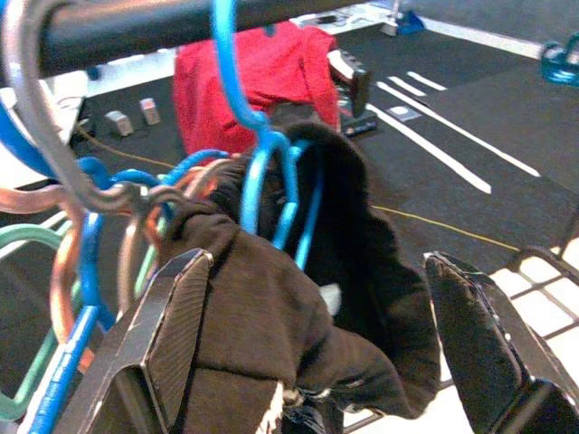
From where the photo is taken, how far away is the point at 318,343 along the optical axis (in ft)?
0.425

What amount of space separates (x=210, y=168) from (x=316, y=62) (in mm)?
1089

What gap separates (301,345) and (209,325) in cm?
3.3

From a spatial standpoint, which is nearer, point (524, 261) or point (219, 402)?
point (219, 402)

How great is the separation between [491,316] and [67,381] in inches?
4.90

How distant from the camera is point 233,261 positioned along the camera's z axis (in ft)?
0.388

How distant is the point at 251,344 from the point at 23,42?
0.334ft

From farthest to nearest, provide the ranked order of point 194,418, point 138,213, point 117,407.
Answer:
point 138,213 → point 194,418 → point 117,407

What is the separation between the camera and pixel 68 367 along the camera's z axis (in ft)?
0.387

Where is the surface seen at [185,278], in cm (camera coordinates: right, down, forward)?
(-2.6, 1.5, 8.7)

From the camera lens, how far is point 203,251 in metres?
0.098

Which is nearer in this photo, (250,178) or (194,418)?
(194,418)

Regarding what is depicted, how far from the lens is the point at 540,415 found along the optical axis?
66 millimetres

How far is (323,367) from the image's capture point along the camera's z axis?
13.4cm

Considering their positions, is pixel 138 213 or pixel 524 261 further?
pixel 524 261

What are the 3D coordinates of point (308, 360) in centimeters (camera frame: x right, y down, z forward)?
(0.5, 5.2, 13.3)

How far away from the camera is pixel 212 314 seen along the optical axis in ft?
0.346

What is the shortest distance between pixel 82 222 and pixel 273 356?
3.57 inches

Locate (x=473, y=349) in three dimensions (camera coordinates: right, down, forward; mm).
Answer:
(40, 30, 81)

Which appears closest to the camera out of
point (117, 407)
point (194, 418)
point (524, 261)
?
point (117, 407)

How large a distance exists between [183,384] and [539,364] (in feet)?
0.236

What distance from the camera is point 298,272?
0.413ft

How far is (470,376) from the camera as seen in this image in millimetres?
82
